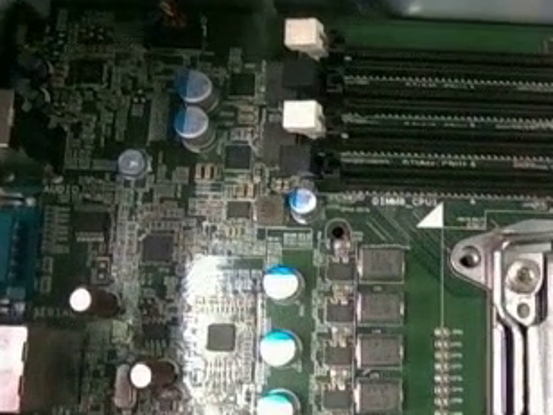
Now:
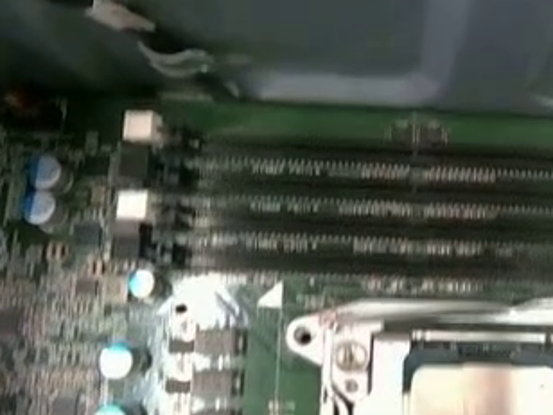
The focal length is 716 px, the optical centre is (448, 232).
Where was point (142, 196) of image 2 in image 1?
[310, 106]
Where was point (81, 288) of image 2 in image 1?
[232, 211]
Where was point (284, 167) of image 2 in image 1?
[440, 83]
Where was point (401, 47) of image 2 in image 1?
out of view
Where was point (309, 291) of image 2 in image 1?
[471, 213]
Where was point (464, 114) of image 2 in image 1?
out of view
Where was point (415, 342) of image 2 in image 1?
out of view
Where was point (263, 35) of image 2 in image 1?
out of view
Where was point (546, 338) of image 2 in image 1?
out of view
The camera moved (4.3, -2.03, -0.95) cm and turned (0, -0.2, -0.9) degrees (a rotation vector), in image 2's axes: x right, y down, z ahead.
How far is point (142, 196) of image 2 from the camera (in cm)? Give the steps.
In image 1: (310, 106)
Lens distortion: small
With the camera's turn undone = (310, 106) rotated by (0, 0.2, 0.9) degrees = (315, 104)
Disparity in x = 315 - 142 = 173 px
Pixels from centre = 315 - 448 = -133 px
Depth = (focal length × move right - pixels from centre × move ahead) / disparity = (716 × 4.3 - (-133) × (-0.95)) / 173 = (3078.8 - 126.35) / 173 = 2952.45 / 173 = 17.1 cm
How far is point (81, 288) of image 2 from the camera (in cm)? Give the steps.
In image 1: (232, 211)
Lens distortion: small
With the camera's turn undone = (232, 211) rotated by (0, 0.2, 0.9) degrees = (235, 208)
Disparity in x = 235 - 81 = 154 px
Pixels from centre = 235 - 448 = -213 px
Depth = (focal length × move right - pixels from centre × move ahead) / disparity = (716 × 4.3 - (-213) × (-0.95)) / 154 = (3078.8 - 202.35) / 154 = 2876.45 / 154 = 18.7 cm
